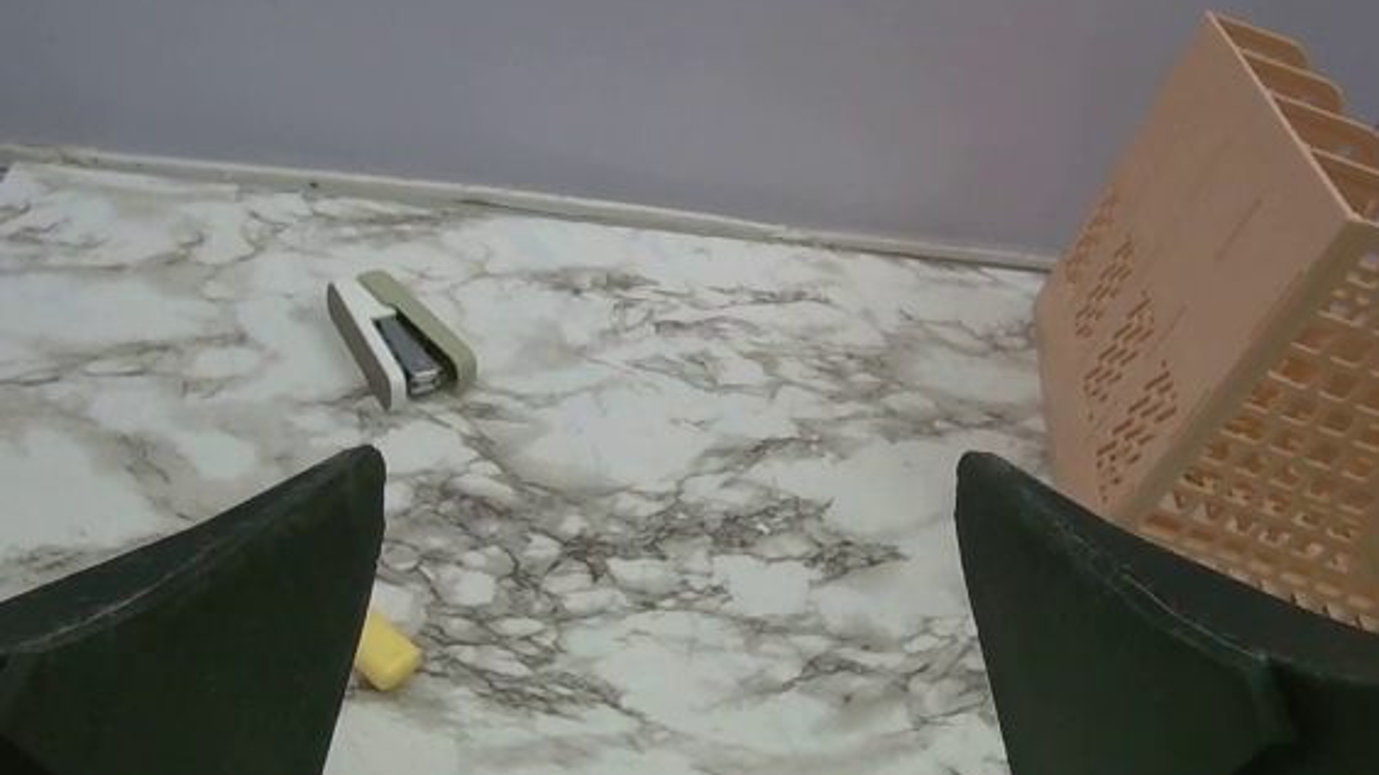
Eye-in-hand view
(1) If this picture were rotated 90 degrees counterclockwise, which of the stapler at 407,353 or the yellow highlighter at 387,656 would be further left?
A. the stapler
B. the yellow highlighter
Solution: A.
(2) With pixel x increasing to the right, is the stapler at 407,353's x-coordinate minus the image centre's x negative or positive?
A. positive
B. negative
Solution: B.
